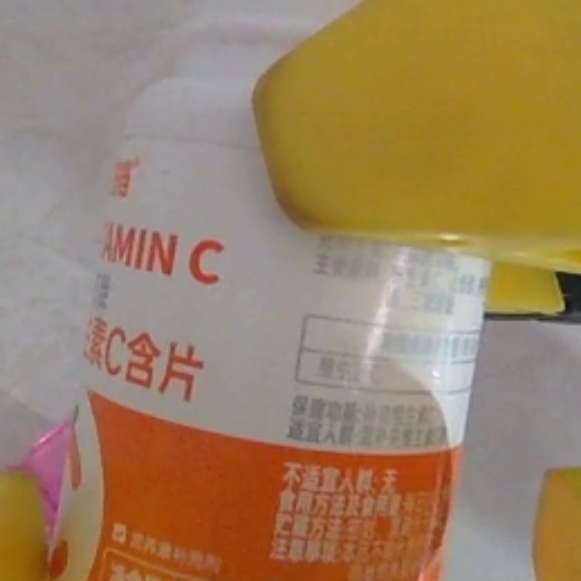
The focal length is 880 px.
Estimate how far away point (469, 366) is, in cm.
9.2
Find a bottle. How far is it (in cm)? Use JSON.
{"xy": [247, 552], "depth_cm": 7.8}
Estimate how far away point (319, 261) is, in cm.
8.1
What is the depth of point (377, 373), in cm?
8.1
